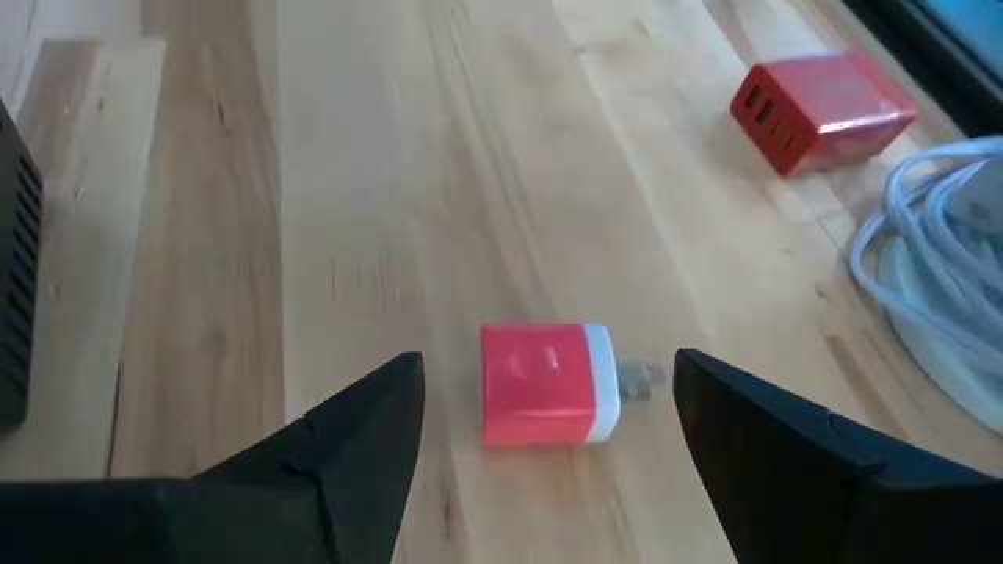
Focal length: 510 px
Query: Along the viewing direction, how far away is the red charger block?
(1) 55.5 cm (2) 33.3 cm (3) 20.0 cm (4) 92.4 cm
Result: (3)
Query: I'd like to know the width of the pink plug.
(1) 1.6 cm (2) 3.0 cm
Result: (2)
Query: Quick check: how far is the red charger block @ (820, 110) from the pink plug @ (546, 384)?
(1) 10.5 cm (2) 16.6 cm
Result: (2)
